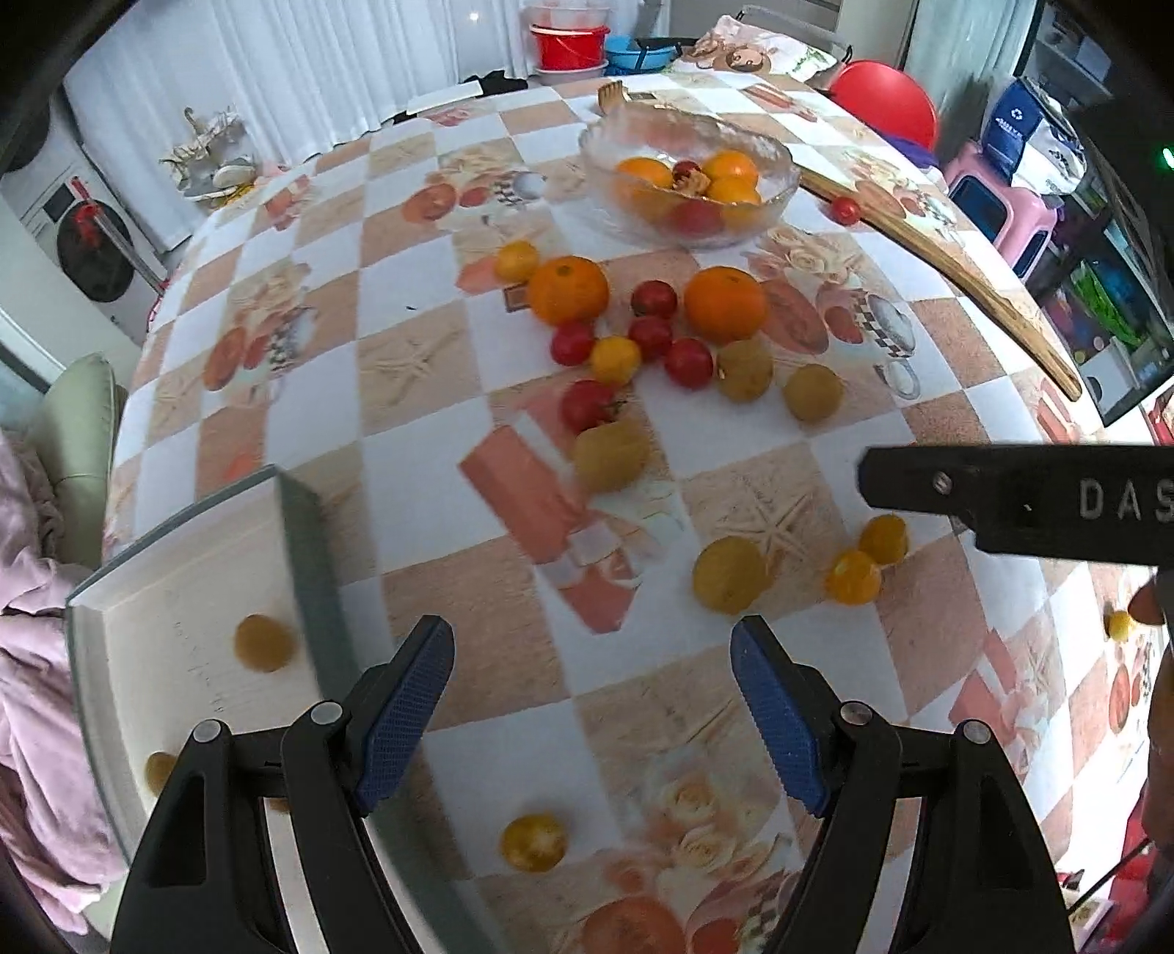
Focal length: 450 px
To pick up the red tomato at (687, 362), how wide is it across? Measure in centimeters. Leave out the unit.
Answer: 2.1
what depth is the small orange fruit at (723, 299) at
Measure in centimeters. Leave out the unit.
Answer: 17.6
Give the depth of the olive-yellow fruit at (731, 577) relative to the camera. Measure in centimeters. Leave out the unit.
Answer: 14.7
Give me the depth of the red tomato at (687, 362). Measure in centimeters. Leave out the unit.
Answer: 17.9
